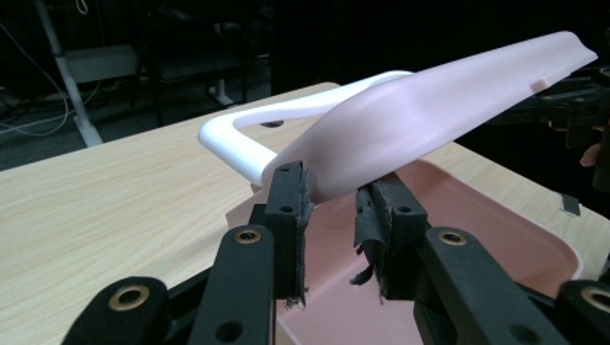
the depth at the spot at pixel column 85, row 137? In cm, please. Tell me briefly.
Answer: Close to 151.3 centimeters.
What's nearer the camera in this picture, the spot at pixel column 457, row 262 or the spot at pixel column 318, row 182? Tell me briefly.
Answer: The spot at pixel column 457, row 262, I think.
Is the spot at pixel column 272, row 47 at a shallower depth than the spot at pixel column 74, row 287? (Y/N)
Answer: N.
